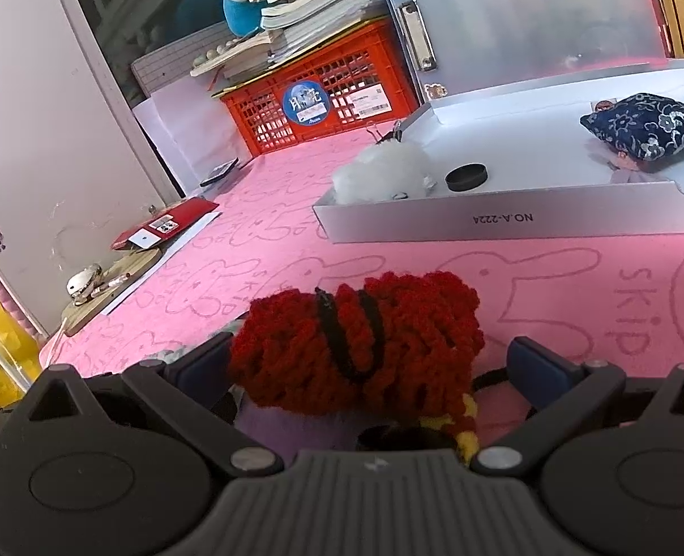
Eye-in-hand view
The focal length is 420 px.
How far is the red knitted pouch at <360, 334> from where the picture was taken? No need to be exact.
Approximately 0.12m
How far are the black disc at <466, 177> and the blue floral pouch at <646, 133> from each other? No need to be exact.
Approximately 0.15m
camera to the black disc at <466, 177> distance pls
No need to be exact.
Approximately 0.32m
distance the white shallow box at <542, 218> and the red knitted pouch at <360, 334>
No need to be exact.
Approximately 0.15m
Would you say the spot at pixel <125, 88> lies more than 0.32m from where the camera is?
Yes
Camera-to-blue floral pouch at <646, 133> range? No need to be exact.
Approximately 0.19m
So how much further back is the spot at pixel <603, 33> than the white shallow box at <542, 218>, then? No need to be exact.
Approximately 0.14m
